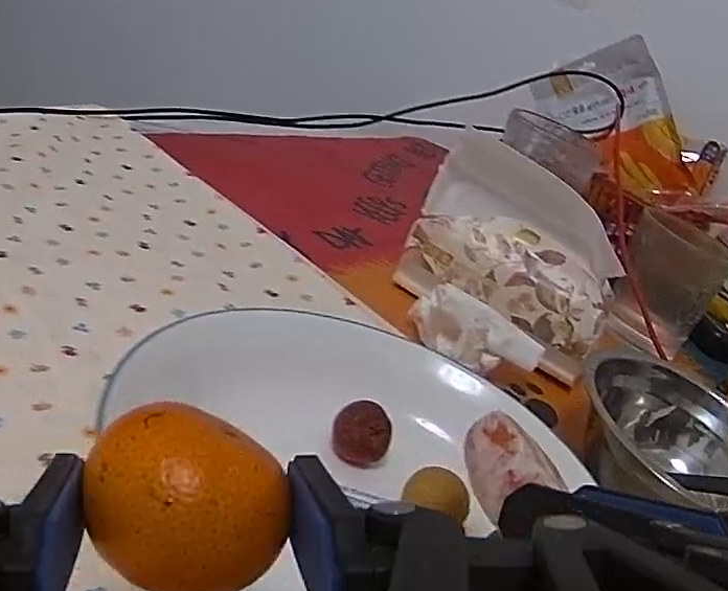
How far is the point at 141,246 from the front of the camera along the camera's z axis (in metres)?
0.432

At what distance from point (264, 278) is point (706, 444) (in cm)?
28.1

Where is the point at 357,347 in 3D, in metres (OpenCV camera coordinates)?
(-0.003, 0.023, 0.352)

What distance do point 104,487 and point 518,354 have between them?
33.4 centimetres

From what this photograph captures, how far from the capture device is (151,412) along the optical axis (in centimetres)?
14.2

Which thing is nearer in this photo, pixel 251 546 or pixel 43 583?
pixel 43 583

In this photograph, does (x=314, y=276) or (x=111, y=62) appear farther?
(x=111, y=62)

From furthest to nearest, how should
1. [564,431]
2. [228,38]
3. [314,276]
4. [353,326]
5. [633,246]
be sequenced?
[228,38] > [633,246] > [314,276] > [564,431] > [353,326]

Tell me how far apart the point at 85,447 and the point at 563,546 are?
0.735ft

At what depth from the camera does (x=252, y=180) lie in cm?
60.7

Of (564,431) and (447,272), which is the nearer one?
(564,431)

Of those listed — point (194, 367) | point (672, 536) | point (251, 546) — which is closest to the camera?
point (251, 546)

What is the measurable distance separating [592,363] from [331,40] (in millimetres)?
771

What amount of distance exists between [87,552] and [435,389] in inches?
6.90

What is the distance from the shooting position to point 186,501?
0.128 metres

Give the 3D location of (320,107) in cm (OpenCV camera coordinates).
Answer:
(-5.6, -26.4, 107.7)

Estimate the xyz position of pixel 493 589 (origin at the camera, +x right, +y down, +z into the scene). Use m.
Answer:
(0.019, 0.040, 0.101)

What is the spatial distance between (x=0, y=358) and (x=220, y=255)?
0.597ft

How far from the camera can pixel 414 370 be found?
35.4 cm

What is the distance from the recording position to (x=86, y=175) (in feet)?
1.620

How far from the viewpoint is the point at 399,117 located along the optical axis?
3.257 feet

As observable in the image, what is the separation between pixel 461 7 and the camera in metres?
0.928

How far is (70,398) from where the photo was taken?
0.975ft
